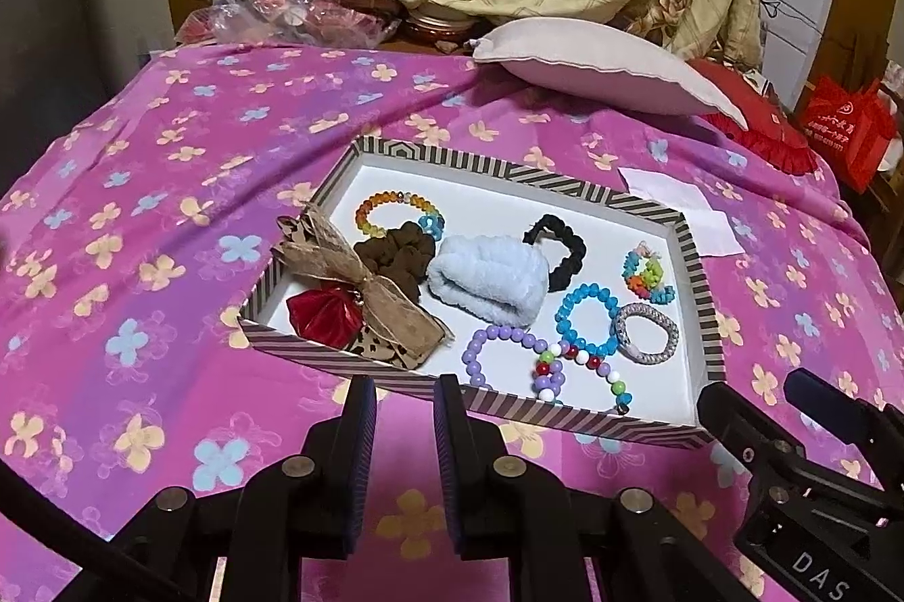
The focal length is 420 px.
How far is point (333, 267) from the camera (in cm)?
25.7
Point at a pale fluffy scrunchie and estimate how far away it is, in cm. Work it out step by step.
Pixel: (494, 276)
Opposite edges: (437, 253), (543, 299)
Size in the image = √((543 − 437)² + (299 − 253)²) = 116 px
Actual size ≈ 8.0 cm
Distance = focal length × actual size / size in the image = 420 × 8.0 / 116 = 29.0 cm
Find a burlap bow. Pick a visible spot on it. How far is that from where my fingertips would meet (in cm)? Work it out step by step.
Where the fingertips would meet: at (406, 389), depth ≈ 13.1 cm
Burlap bow: at (325, 258), depth ≈ 25.5 cm
Ahead = object depth − fingertip depth = 25.5 − 13.1 = 12.4 cm
Right of the fingertips ≈ -5.0 cm
Down from the fingertips ≈ -4.9 cm
Distance = √(ahead² + right² + down²) = √(12.4² + (-5.0)² + (-4.9)²) = 14.2 cm
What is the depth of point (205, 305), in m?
0.294
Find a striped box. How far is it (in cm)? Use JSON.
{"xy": [532, 411], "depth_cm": 22.6}
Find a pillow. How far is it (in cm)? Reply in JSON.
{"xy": [577, 57], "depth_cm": 44.2}
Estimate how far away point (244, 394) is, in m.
0.251
